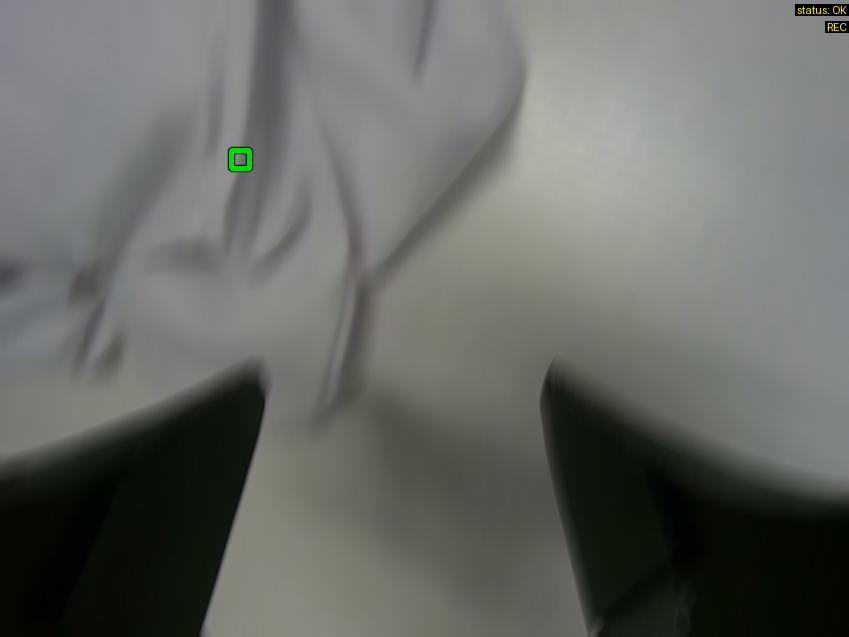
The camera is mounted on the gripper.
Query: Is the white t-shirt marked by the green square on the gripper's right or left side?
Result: Left.
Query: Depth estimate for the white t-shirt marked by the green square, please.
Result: About 17.6 centimetres.
